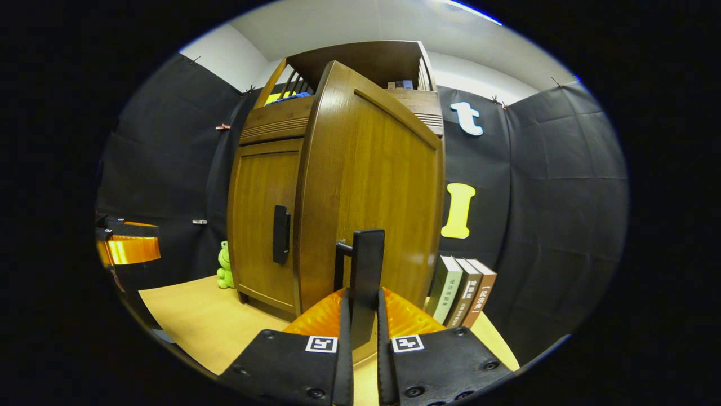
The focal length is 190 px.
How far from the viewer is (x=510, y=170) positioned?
77.2 cm

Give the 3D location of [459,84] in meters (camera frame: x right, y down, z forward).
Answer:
(0.715, -1.020, 0.885)

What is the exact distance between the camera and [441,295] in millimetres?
417

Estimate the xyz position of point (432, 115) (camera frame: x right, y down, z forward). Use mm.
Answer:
(150, -221, 319)

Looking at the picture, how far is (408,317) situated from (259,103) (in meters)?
0.73

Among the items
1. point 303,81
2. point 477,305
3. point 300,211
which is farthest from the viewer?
point 303,81

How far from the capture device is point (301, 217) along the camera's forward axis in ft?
0.40

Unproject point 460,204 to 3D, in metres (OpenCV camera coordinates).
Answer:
(0.513, -0.018, 0.841)

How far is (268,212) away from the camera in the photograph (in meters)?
0.39

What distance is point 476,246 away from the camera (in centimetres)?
84.0

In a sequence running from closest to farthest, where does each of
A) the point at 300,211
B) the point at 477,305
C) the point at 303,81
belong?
1. the point at 300,211
2. the point at 477,305
3. the point at 303,81

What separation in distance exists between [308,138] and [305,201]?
0.05 m

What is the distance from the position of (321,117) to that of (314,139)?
0.079 feet

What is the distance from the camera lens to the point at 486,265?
830 mm

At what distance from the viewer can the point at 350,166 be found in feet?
0.52

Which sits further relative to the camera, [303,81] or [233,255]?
[303,81]

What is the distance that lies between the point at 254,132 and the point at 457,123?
0.99m

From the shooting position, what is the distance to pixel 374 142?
182mm

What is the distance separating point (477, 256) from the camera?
84.0 centimetres

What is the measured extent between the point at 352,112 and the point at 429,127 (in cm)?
23.4

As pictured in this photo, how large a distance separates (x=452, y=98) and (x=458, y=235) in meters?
0.94

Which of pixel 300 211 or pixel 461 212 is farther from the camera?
pixel 461 212

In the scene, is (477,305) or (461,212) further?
(461,212)
